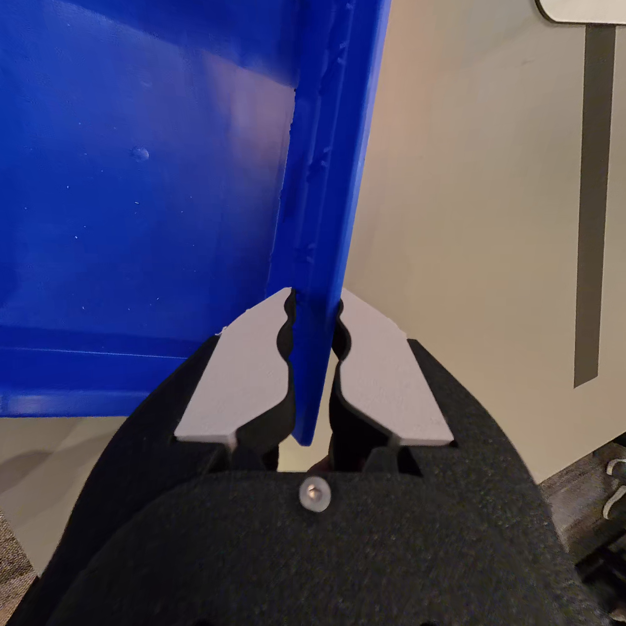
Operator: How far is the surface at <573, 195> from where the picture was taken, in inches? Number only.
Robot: 11.5
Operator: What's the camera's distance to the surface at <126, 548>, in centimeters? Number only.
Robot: 4.2
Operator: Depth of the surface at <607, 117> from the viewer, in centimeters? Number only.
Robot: 28.9
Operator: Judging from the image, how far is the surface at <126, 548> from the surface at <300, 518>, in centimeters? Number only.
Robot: 2.8
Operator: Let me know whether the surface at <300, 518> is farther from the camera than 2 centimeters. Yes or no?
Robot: Yes
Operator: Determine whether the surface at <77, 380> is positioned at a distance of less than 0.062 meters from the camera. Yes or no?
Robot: No
